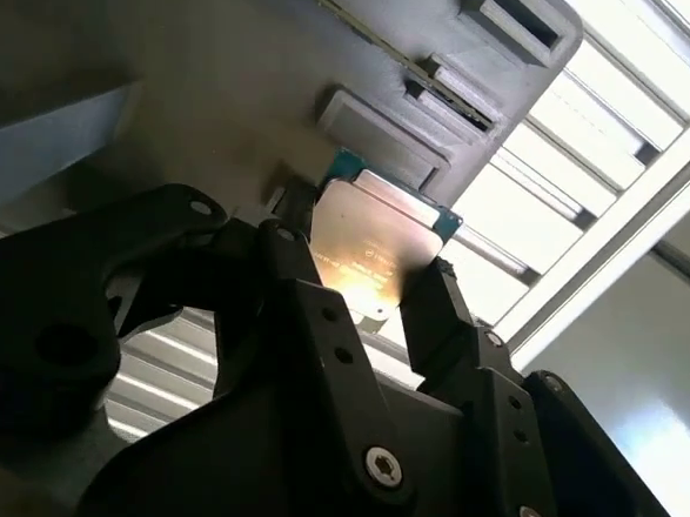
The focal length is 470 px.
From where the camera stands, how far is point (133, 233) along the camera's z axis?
8.9 centimetres

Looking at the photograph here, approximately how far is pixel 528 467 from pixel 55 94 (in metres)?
0.164

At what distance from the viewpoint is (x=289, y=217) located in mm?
128

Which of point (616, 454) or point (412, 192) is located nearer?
point (616, 454)

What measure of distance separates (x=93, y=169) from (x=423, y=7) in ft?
0.514

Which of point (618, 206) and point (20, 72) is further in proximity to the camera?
point (618, 206)

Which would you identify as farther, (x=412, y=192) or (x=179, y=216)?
(x=412, y=192)

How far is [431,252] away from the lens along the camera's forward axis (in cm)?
14.7

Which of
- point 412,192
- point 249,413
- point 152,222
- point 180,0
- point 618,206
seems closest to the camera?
point 249,413

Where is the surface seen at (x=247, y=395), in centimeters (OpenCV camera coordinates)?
(-1.6, 2.2, 7.5)

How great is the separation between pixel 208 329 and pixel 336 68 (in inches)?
6.06

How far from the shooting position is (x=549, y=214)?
230 mm

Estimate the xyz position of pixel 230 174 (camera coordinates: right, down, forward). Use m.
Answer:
(-0.051, -0.038, 0.209)

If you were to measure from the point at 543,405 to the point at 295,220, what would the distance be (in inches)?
3.04

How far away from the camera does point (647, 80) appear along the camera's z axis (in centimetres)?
20.0

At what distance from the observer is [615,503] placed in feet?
0.278

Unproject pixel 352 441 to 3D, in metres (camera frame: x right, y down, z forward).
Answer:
(0.001, 0.025, 0.062)

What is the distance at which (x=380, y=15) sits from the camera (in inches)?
7.10

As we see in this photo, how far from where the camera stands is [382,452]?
0.063 metres

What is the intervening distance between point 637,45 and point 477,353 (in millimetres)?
168

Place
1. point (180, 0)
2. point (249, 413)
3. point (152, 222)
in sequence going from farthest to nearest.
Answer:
1. point (180, 0)
2. point (152, 222)
3. point (249, 413)

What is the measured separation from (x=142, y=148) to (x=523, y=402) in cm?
18.3

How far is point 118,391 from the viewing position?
27.9 cm
